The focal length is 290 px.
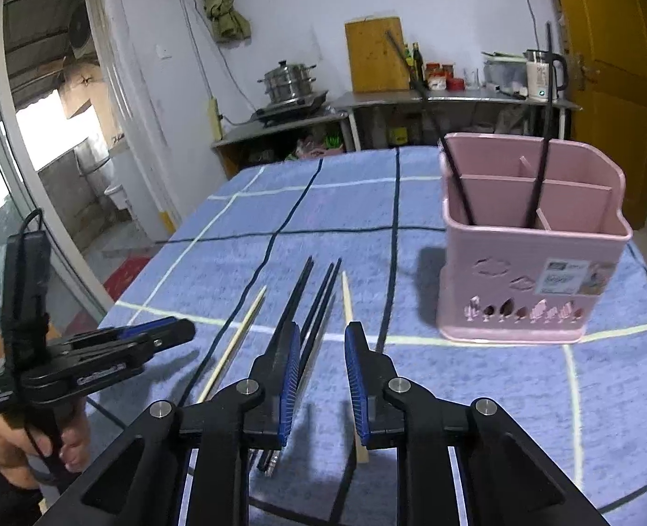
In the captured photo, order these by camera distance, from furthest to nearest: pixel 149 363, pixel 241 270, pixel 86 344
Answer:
pixel 241 270 → pixel 149 363 → pixel 86 344

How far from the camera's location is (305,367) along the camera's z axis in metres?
0.232

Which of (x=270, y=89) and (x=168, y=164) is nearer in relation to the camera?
(x=168, y=164)

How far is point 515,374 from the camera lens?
0.566 feet

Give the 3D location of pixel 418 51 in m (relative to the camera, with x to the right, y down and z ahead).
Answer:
(0.515, -1.126, 1.162)

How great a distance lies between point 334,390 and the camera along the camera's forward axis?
21.0 cm

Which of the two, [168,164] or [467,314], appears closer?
[467,314]

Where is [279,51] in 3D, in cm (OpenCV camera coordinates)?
(-26.1, -126.8, 136.1)

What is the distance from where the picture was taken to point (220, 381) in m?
0.236

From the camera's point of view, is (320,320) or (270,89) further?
(270,89)

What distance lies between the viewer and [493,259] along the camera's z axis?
16.0 centimetres

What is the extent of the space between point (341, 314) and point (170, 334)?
6.04 inches

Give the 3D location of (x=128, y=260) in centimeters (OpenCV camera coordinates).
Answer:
(-166.3, -1.4, 203.1)

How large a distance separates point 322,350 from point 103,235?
3.780 m

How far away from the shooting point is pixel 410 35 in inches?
44.46

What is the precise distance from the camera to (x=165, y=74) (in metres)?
0.987

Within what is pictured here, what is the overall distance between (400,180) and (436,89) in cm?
112.8

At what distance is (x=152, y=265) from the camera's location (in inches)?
17.05

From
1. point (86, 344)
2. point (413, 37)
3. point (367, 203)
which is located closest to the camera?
point (86, 344)

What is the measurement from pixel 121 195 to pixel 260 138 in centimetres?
154.9

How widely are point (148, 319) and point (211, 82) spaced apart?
148.5 cm

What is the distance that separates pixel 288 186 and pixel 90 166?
3497 mm

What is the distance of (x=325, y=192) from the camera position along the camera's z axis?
482mm
